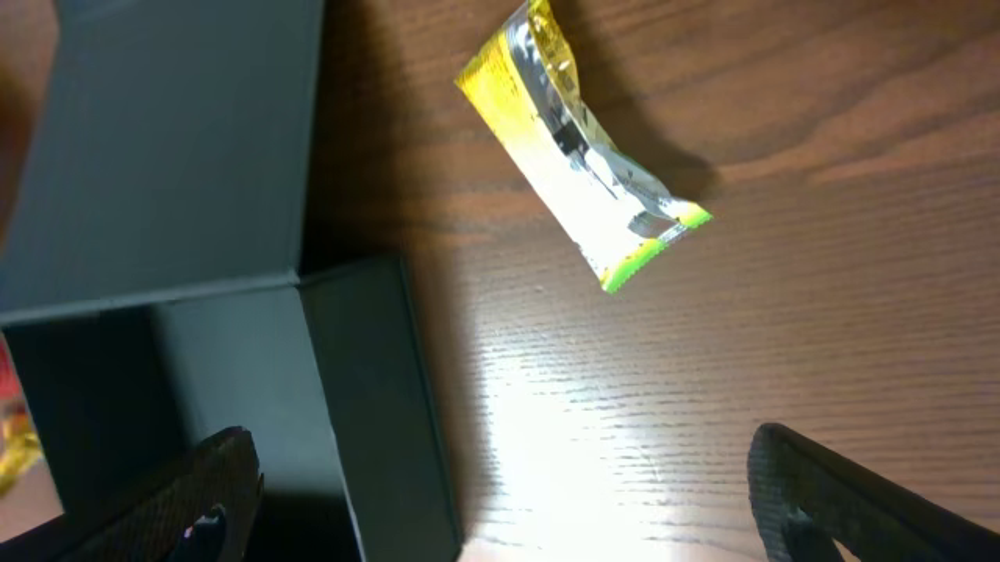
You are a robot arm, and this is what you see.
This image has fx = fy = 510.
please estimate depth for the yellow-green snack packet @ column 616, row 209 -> about 198 mm
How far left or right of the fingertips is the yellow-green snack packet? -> right 47 mm
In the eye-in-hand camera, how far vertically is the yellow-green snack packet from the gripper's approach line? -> up 13 mm
